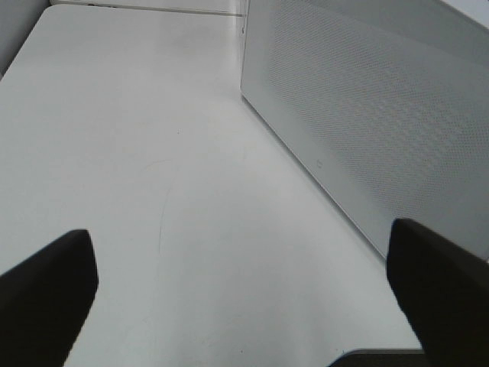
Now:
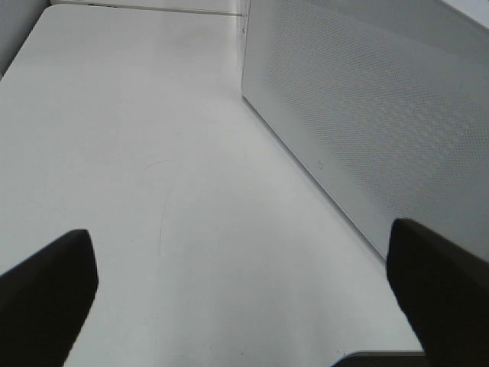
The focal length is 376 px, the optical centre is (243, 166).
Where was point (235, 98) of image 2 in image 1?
[235, 98]
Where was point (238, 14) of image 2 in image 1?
[237, 15]
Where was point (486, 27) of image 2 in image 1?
[483, 26]
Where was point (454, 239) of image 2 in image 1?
[453, 237]
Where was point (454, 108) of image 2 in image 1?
[452, 107]
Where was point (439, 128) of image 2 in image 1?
[437, 126]
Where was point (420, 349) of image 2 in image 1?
[419, 347]
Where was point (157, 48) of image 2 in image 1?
[157, 48]
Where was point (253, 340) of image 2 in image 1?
[252, 338]
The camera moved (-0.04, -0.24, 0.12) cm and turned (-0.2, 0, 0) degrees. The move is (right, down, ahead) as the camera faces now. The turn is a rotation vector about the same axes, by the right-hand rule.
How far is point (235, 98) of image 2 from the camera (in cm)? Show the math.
In image 1: (235, 98)
Lens distortion: small
Corrected for the turn = (235, 98) rotated by (0.2, 0, 0) degrees = (235, 97)
Parallax in y = 97 − 98 = -1 px, too small to triangulate
Depth by eye ≈ 54.4 cm
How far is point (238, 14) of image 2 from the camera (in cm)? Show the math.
In image 1: (237, 15)
Lens distortion: small
Corrected for the turn = (237, 15) rotated by (0.2, 0, 0) degrees = (237, 13)
Parallax in x = 237 − 238 = -1 px, too small to triangulate
Depth by eye ≈ 69.3 cm
